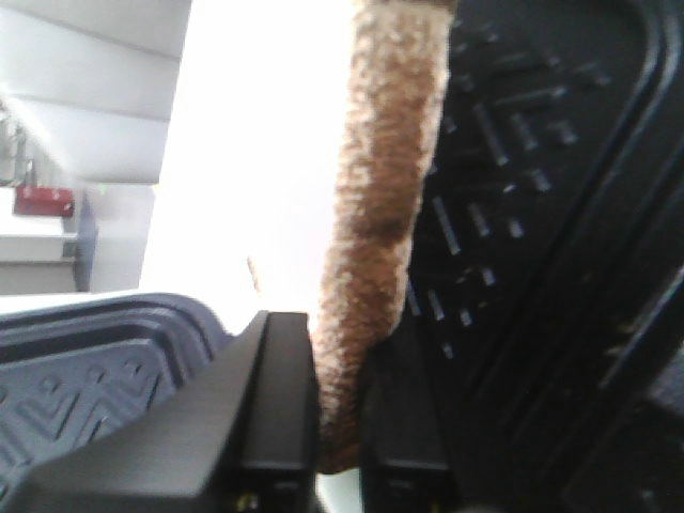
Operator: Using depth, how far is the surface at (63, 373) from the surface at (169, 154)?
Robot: 36.0 centimeters
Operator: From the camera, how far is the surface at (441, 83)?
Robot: 7.7 centimeters
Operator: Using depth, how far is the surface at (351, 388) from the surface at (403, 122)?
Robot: 5.1 centimeters
